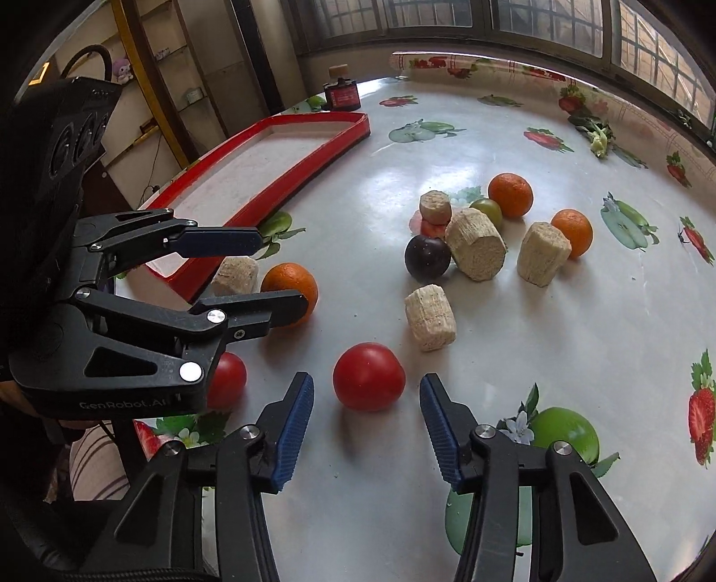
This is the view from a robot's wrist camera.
Could you work out the distance between the red tomato located at (x=368, y=376) and the point at (x=492, y=449)? Round it. Tell me briefly.
Straight line: 6 cm.
Hey, which is nearer the camera, the point at (x=321, y=433) or the point at (x=152, y=284)? Answer in a sentence.
It looks like the point at (x=321, y=433) is nearer.
distance camera the point at (x=270, y=531)
Round it. Tell me briefly.
10 cm, roughly.
Compute the depth difference, the point at (x=379, y=266) minus the red tomato located at (x=368, y=376). Round it. Tell me briefly.
Looks like 7 cm.
